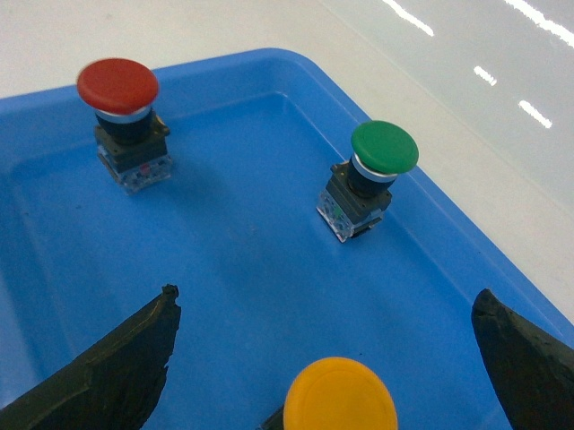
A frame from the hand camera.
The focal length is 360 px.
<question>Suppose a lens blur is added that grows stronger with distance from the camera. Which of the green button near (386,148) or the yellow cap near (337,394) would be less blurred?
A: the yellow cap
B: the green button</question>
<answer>A</answer>
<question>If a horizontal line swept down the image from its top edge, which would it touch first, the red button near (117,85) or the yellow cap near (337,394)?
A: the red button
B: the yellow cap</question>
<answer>A</answer>
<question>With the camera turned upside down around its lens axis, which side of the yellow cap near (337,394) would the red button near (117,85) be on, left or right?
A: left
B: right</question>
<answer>B</answer>
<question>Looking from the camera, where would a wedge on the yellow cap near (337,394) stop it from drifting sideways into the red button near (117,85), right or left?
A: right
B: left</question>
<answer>B</answer>
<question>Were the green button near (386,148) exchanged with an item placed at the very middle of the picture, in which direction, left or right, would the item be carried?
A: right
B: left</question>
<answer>A</answer>
